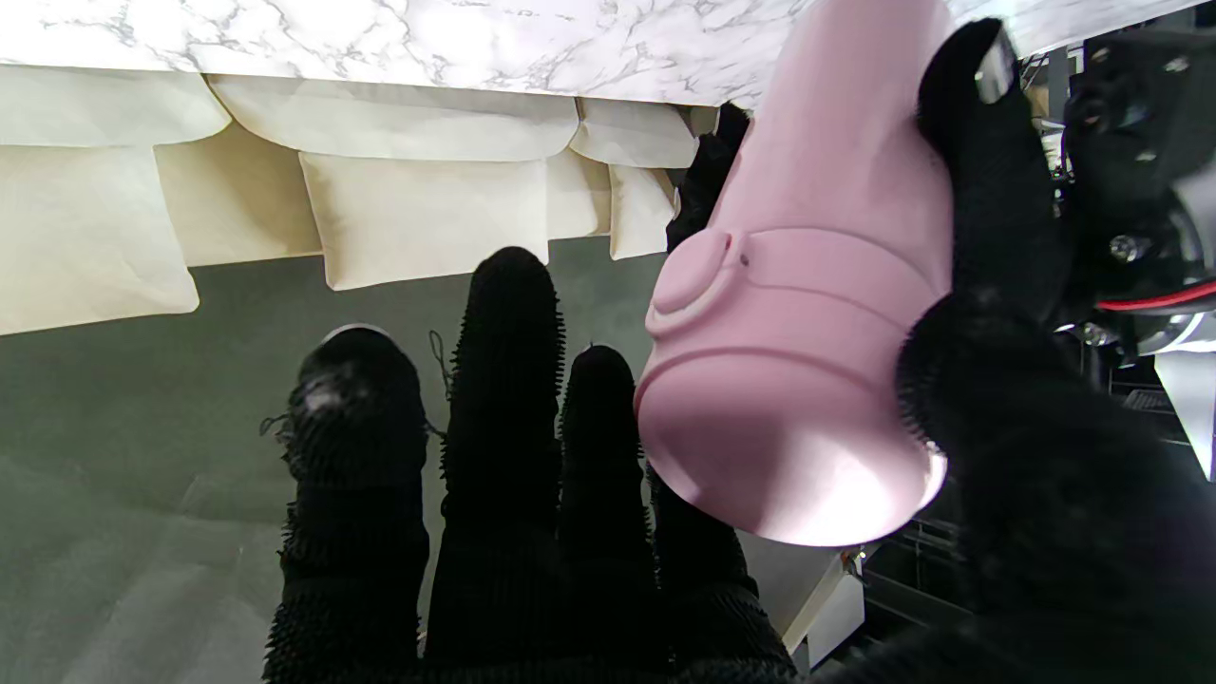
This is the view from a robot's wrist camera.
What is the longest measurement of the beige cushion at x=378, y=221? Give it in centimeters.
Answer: 28.8 cm.
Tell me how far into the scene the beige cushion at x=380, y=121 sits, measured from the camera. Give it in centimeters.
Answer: 57.2 cm.
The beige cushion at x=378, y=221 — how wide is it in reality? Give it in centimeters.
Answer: 13.8 cm.
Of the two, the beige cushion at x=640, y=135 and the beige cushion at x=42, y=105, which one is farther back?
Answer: The beige cushion at x=640, y=135.
